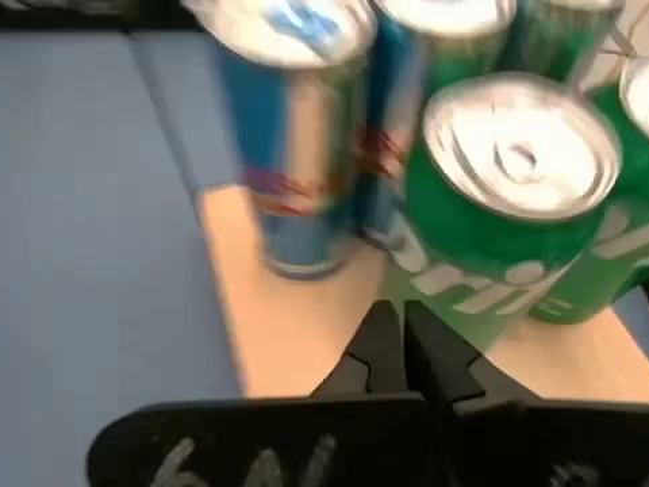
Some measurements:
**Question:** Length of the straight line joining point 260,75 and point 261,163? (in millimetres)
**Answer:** 41

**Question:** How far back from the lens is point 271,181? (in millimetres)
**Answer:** 174

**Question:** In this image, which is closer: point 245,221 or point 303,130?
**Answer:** point 303,130

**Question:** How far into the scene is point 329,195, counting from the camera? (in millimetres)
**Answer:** 184

